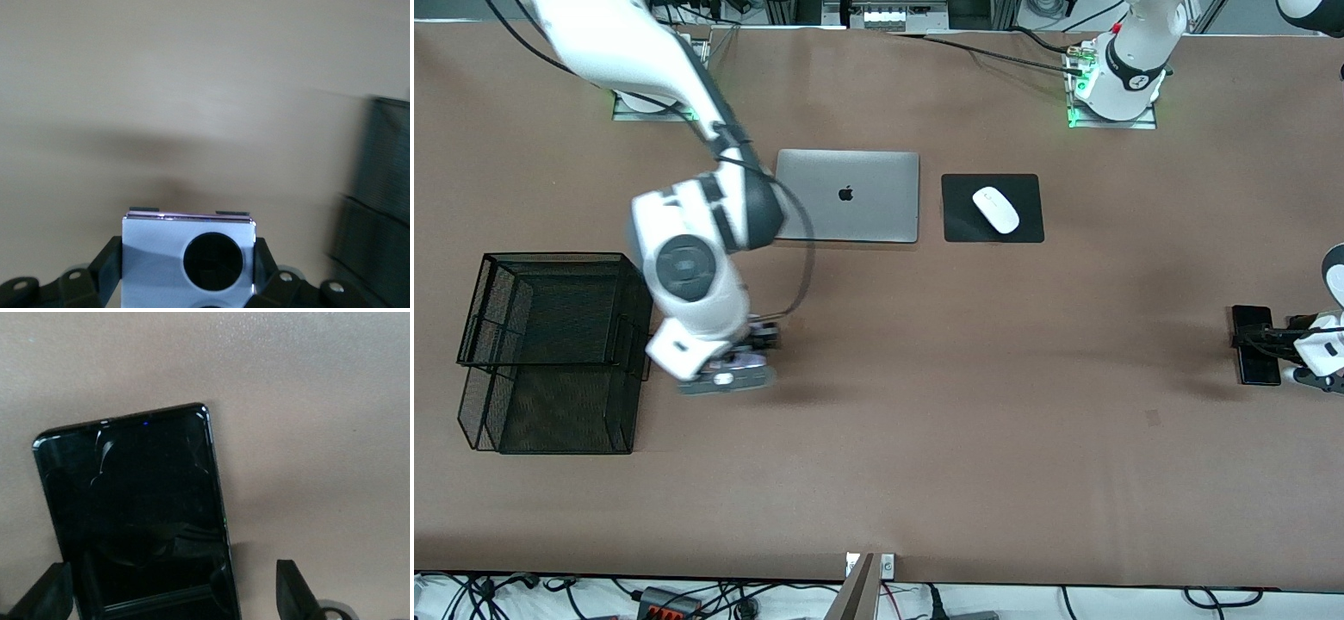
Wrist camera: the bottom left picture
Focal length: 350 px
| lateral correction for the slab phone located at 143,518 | Left by 1.2 centimeters. |
